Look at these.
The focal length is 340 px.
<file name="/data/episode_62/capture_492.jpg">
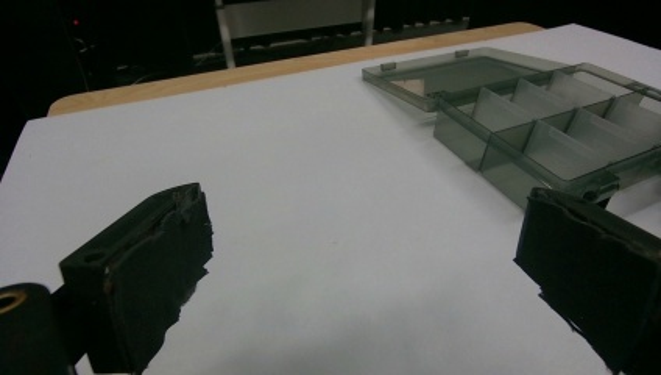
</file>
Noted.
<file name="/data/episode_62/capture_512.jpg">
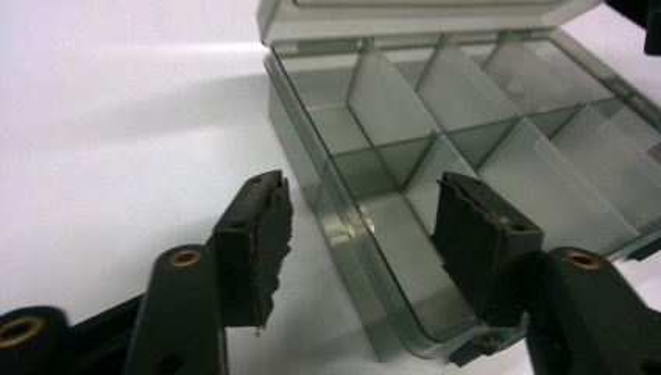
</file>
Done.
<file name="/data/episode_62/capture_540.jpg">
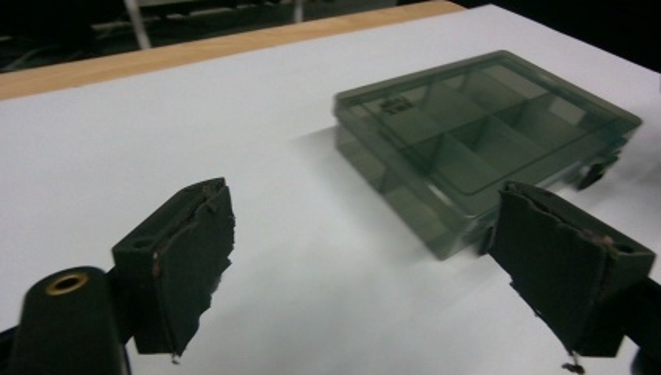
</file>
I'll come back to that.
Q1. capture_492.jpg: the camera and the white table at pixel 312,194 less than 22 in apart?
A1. yes

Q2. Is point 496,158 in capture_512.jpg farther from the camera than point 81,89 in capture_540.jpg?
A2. no

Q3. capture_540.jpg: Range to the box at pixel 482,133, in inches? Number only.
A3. 10.1

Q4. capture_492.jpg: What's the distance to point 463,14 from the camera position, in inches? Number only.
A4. 98.0

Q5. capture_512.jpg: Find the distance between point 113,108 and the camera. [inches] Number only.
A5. 6.2

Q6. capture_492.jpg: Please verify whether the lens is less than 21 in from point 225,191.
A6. yes

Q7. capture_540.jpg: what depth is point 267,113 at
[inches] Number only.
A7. 11.9

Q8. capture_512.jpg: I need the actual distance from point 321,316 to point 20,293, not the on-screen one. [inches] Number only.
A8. 3.9

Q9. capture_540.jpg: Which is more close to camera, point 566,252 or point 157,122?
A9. point 566,252

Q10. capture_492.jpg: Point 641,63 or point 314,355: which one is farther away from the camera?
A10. point 641,63

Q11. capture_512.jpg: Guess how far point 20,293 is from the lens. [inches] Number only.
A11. 4.3

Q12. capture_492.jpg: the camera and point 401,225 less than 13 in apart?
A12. yes

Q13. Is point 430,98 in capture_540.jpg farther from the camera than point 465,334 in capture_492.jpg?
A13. yes

